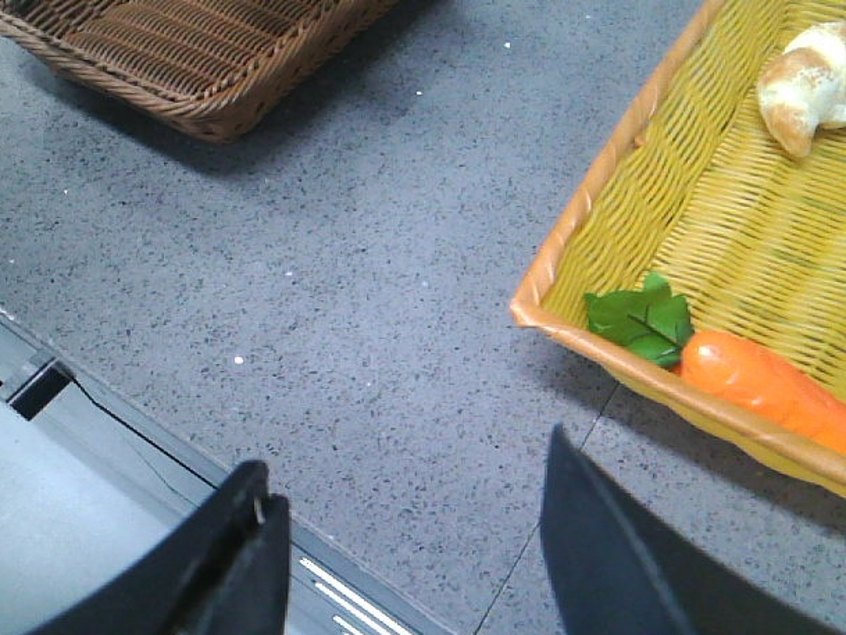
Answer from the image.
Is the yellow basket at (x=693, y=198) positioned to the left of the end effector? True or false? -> false
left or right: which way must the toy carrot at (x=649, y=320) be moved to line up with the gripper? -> left
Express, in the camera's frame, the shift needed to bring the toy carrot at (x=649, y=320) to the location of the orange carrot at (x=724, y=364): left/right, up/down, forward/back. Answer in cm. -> right: 3.0, down: 2.0, back: 0.9
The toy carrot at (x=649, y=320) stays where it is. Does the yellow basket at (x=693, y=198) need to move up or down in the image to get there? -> down
